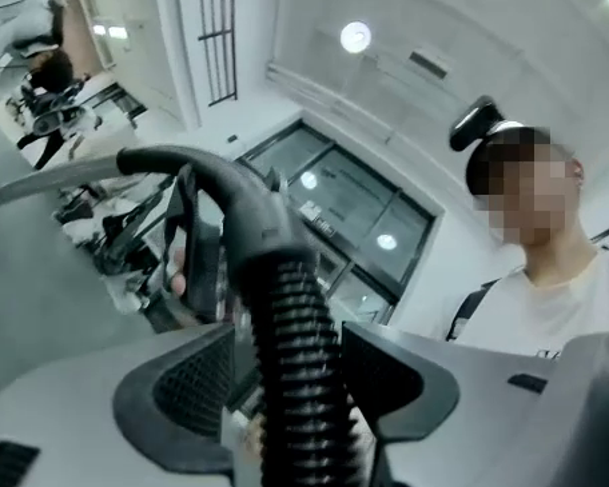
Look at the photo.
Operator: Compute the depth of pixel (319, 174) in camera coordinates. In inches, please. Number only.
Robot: 152.2
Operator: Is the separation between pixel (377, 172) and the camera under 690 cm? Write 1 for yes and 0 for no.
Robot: 1
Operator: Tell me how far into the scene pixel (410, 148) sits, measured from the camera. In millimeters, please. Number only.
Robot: 3474
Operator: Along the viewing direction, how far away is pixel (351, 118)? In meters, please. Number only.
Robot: 3.723
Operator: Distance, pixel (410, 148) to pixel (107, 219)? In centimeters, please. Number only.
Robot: 510.3
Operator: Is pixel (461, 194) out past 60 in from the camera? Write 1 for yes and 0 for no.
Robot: 1
